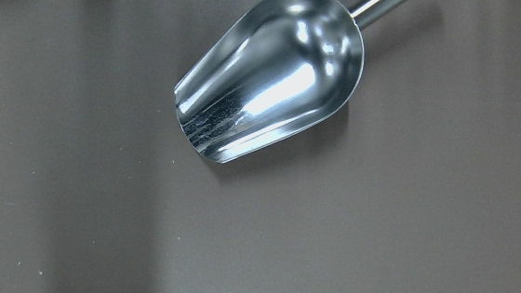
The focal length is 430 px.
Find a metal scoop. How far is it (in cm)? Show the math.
Position in the image: (286, 66)
Edges: (258, 5), (349, 96)
Size in the image = sqrt((349 - 258)^2 + (96 - 5)^2) = 129 px
Real size ≈ 9.6 cm
Depth = focal length * real size / size in the image = 430 * 9.6 / 129 = 32.0 cm
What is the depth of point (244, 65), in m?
0.328
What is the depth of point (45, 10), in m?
0.354
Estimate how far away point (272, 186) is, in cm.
35.9
